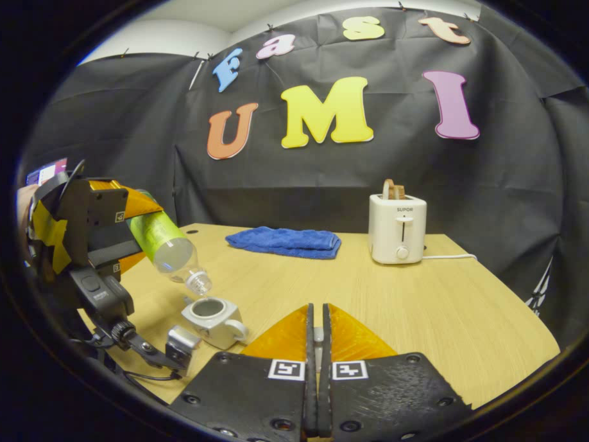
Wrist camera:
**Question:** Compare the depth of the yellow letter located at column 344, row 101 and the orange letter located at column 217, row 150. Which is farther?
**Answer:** The orange letter

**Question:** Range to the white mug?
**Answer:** 17.3 centimeters

